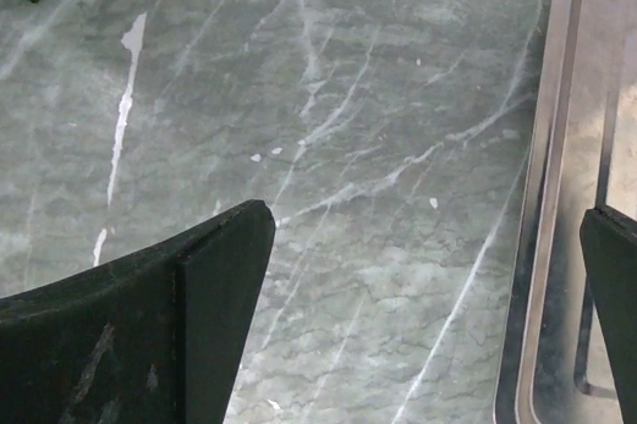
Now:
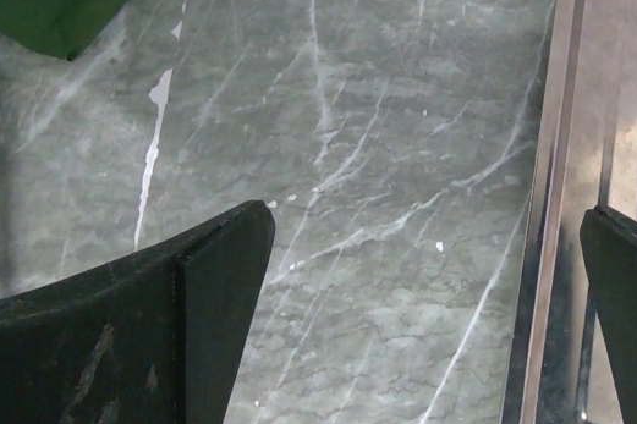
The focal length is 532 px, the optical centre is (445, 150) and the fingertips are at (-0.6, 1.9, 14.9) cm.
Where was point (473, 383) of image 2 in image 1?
[469, 344]
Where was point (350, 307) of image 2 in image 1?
[339, 266]
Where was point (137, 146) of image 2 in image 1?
[109, 95]
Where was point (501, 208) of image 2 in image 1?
[499, 163]
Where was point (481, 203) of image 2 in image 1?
[477, 158]
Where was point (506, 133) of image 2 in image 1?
[505, 85]
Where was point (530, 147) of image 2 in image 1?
[529, 99]
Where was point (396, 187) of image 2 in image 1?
[388, 140]
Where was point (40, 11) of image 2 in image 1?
out of view
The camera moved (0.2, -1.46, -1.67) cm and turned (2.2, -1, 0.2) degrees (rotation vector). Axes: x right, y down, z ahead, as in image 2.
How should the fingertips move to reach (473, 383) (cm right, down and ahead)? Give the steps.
In image 1: (469, 344)
Lens distortion: small
Corrected for the turn = (469, 344) rotated by (-2.2, 1, -0.2) degrees = (479, 368)
Parallax in y = 368 − 383 = -15 px
Pixels from centre = 368 − 150 = 218 px
Depth = (focal length × move down − pixels from centre × move ahead) ÷ parallax = (532 × (-1.46) − 218 × (-1.67)) ÷ (-15) = (-776.72 − (-364.06)) ÷ (-15) = -412.66 ÷ (-15) = 27.5 cm
Right of the camera = (x − centre x) × depth ÷ focal length = (473 − 445) × 27.5 ÷ 532 = 1.4 cm
Down from the camera = (y − centre y) × depth ÷ focal length = (383 − 150) × 27.5 ÷ 532 = 12.0 cm
From the fingertips = (right, down, depth) − fingertips = (1.4, 12.0, 27.5) − (-0.6, 1.9, 14.9) = (2.0, 10.1, 12.6) cm
Is that point where the fingertips would close? no
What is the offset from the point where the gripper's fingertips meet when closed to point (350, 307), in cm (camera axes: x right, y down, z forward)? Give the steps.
In image 1: (339, 266)
Lens distortion: small
Corrected for the turn = (339, 266) rotated by (-2.2, 1, -0.2) degrees = (348, 288)
Parallax in y = 288 − 307 = -19 px
Pixels from centre = 288 − 150 = 138 px
Depth = (focal length × move down − pixels from centre × move ahead) ÷ parallax = (532 × (-1.46) − 138 × (-1.67)) ÷ (-19) = (-776.72 − (-230.46)) ÷ (-19) = -546.26 ÷ (-19) = 28.8 cm
Right of the camera = (x − centre x) × depth ÷ focal length = (350 − 445) × 28.8 ÷ 532 = -5.1 cm
Down from the camera = (y − centre y) × depth ÷ focal length = (307 − 150) × 28.8 ÷ 532 = 8.5 cm
From the fingertips = (right, down, depth) − fingertips = (-5.1, 8.5, 28.8) − (-0.6, 1.9, 14.9) = (-4.5, 6.6, 13.9) cm
Is that point where the fingertips would close? no
